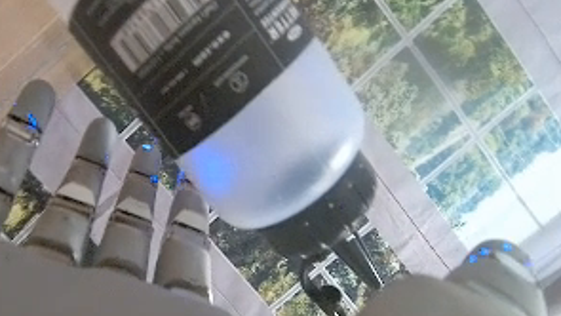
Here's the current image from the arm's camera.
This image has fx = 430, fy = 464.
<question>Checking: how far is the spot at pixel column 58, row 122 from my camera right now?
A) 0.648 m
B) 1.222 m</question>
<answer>A</answer>
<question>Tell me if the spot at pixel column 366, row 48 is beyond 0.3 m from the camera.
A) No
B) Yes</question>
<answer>B</answer>
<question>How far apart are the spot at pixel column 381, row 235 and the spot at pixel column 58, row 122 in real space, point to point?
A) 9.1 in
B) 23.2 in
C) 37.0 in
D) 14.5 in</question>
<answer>B</answer>
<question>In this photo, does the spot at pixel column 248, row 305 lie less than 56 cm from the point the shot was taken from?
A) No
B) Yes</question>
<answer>A</answer>
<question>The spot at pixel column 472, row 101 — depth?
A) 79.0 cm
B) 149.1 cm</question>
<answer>A</answer>
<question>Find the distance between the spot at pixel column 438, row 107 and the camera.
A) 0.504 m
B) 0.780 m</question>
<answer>B</answer>
